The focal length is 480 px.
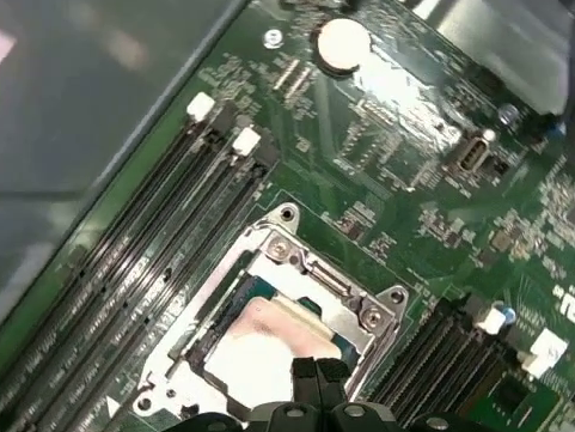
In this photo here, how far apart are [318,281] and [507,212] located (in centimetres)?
8.4

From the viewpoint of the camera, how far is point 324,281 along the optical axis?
187 mm

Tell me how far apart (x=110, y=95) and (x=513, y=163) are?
157 millimetres

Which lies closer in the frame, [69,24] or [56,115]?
[69,24]

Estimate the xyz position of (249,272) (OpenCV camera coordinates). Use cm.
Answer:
(-1.5, 2.1, 18.3)

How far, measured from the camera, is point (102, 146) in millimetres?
158

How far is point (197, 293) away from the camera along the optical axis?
188mm

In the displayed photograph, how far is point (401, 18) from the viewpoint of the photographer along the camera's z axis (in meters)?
0.188

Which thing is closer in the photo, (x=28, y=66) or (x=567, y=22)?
(x=28, y=66)

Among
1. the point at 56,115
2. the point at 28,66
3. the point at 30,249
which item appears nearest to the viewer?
the point at 28,66

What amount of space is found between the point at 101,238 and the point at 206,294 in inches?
1.82

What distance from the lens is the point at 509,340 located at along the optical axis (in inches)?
7.51

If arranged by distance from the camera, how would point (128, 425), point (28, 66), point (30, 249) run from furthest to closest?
point (128, 425) > point (30, 249) > point (28, 66)

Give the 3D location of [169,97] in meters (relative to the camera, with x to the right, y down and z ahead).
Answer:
(-0.045, -0.045, 0.179)

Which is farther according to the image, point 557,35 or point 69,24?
point 557,35

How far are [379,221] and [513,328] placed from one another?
69 mm

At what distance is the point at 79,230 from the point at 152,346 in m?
0.054

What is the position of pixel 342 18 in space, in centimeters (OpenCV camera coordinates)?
(2.2, -7.9, 18.5)

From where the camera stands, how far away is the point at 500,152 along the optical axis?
0.636 ft

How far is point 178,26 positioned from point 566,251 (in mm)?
176

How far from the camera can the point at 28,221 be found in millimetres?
146

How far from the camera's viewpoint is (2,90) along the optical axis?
0.089 meters

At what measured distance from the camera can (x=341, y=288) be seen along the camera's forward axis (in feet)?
0.615
